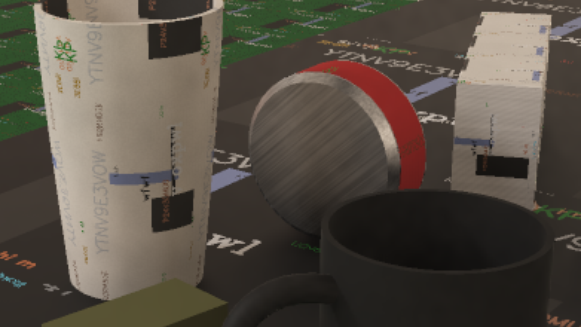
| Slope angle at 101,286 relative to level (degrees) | 84 |
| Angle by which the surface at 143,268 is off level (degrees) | 85 |
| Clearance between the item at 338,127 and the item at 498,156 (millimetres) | 47 |
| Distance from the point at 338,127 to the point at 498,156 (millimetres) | 105 |
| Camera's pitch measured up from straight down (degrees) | 71 |
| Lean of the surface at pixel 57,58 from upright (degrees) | 3 |
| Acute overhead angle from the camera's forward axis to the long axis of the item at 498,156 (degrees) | 12 |
